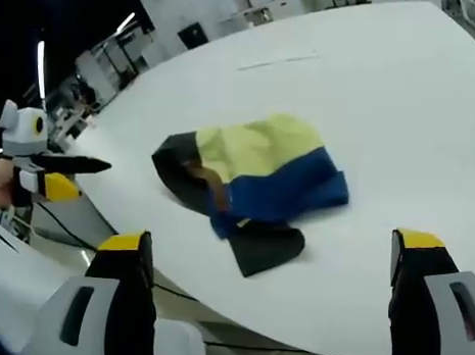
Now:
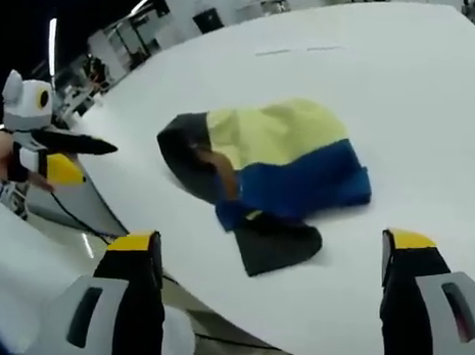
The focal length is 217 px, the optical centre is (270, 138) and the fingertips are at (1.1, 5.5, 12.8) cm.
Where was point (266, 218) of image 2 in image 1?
[255, 225]
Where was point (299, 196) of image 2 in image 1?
[282, 202]
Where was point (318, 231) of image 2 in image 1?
[301, 231]
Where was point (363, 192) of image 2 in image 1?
[340, 194]
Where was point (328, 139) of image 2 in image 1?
[305, 148]
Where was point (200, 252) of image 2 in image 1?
[199, 260]
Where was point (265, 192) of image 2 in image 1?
[253, 201]
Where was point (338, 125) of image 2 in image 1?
[314, 136]
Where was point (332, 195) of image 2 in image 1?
[312, 199]
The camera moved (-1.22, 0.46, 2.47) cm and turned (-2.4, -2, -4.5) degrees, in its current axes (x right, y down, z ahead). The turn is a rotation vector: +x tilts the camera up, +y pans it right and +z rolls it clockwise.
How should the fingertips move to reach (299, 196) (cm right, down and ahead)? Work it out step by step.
Match in image 1: (282, 202)
Lens distortion: too large to triangulate
Depth by eye ~ 21.0 cm
Right of the camera = (x - centre x) * depth / focal length = (299 - 270) * 21.0 / 217 = 2.8 cm
Down from the camera = (y - centre y) * depth / focal length = (196 - 138) * 21.0 / 217 = 5.6 cm
Offset = (right, down, depth) - fingertips = (2.8, 5.6, 21.0) - (1.1, 5.5, 12.8) = (1.7, 0.1, 8.2) cm
If I closed now, would that point be between the fingertips? no
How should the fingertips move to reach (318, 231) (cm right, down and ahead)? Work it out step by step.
Match in image 1: (301, 231)
Lens distortion: too large to triangulate
Depth by eye ~ 17.9 cm
Right of the camera ~ 4.3 cm
Down from the camera ~ 8.3 cm
Offset = (right, down, depth) - fingertips = (4.3, 8.3, 17.9) - (1.1, 5.5, 12.8) = (3.2, 2.8, 5.1) cm
If I closed now, would that point be between the fingertips? no
